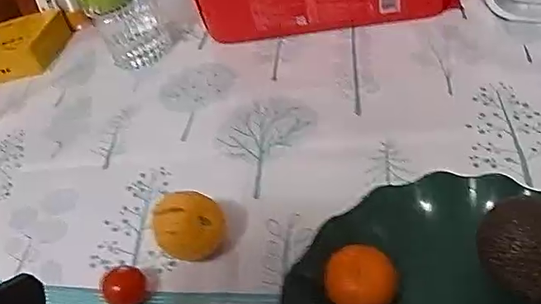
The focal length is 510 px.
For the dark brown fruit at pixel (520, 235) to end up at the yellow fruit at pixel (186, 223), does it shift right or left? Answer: left
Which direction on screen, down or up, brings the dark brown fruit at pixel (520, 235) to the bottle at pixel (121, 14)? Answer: up
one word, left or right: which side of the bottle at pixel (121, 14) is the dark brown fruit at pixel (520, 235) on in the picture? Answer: right
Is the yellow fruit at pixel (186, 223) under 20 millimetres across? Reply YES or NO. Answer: NO
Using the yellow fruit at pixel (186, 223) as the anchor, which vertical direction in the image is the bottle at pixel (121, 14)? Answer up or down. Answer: up
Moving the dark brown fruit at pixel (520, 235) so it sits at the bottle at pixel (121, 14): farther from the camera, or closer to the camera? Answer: farther
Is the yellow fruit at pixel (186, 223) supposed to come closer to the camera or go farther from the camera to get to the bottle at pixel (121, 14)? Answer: farther
